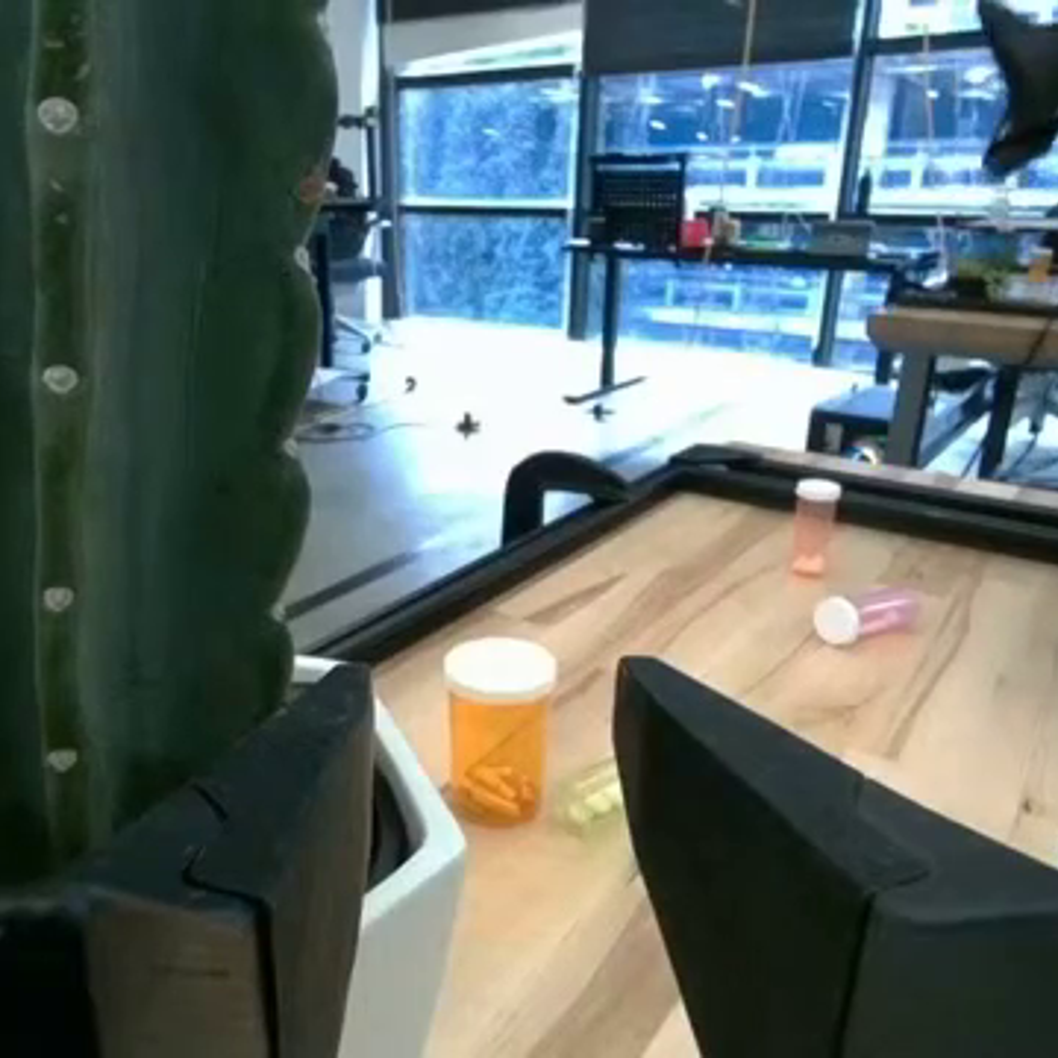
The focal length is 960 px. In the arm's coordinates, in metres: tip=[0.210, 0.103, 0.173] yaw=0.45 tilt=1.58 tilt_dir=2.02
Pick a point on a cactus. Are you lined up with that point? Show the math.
Cactus: pixel (77, 142)
Spot straight below the gripper: below the image
Error right in the image ≈ -0.049 m
Error up in the image ≈ 0.020 m
Image right, in the arm's axes = (cos(yaw), sin(yaw)) = (cos(0.45), sin(0.45)) = (0.900, 0.435)
Image up, in the arm's axes = (-sin(yaw), cos(yaw)) = (-0.435, 0.900)
Move = error right × image right + error up × image up = -0.049 × (0.900, 0.435) + 0.020 × (-0.435, 0.900) = (-0.053, -0.003) m
Goal = tip + move = (0.210, 0.103) + (-0.053, -0.003) = (0.157, 0.100) m
Distance to move = √((-0.053)² + (-0.003)²) = 0.053 m
Lined up (within 0.02 m)? 0.053 ≥ 0.02, so no
